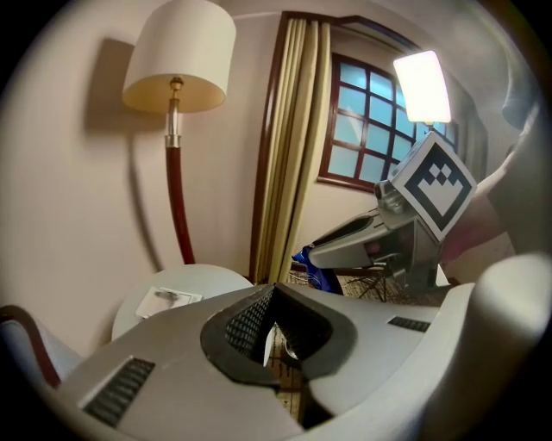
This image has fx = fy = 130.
Could you estimate how far the white card @ (169, 300) is from the camera?
Answer:
12.1 inches
20 inches — is pixel (305, 212) closer than that to the camera? Yes or no?
Answer:
No
What is the distance between the camera and pixel (355, 204)?
Answer:
39.3 inches
